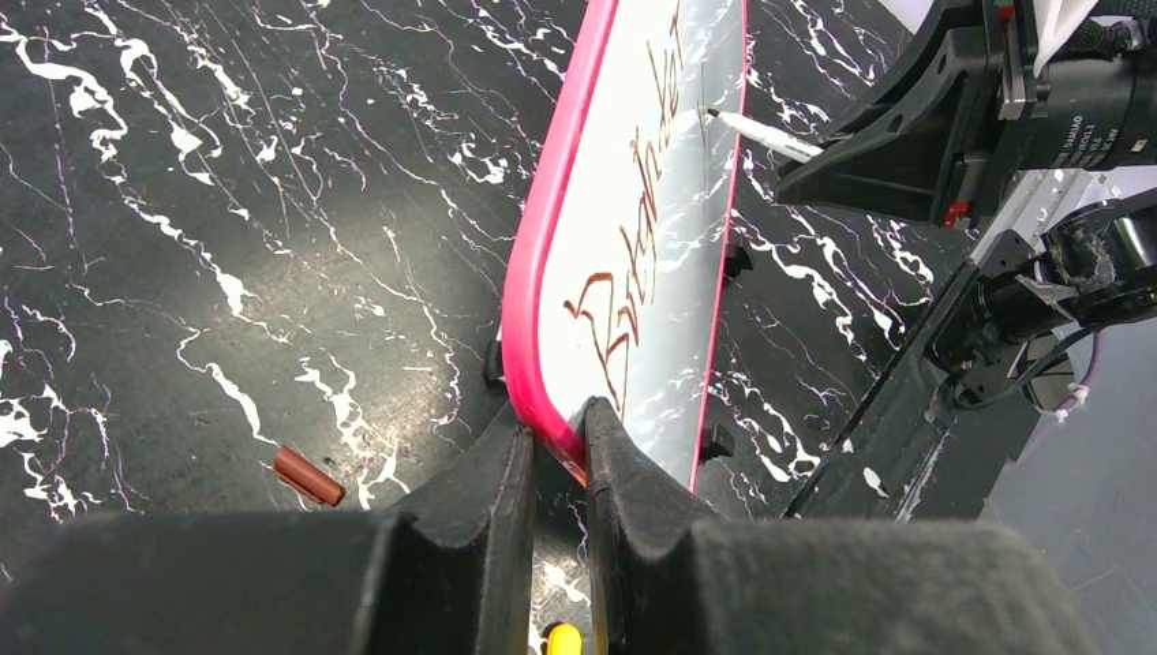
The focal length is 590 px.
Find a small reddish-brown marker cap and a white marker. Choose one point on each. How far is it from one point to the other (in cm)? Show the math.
Small reddish-brown marker cap: at (299, 474), depth ~ 31.5 cm
White marker: at (760, 133), depth ~ 30.8 cm
Difference across the image ~ 30.5 cm
Depth difference = 31.5 - 30.8 = 0.7 cm
Distance = sqrt(difference across the image**2 + depth difference**2) = sqrt(30.5**2 + 0.7**2) = 30.5 cm
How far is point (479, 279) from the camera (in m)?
0.398
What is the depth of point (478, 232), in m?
0.410
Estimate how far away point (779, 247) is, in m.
0.487
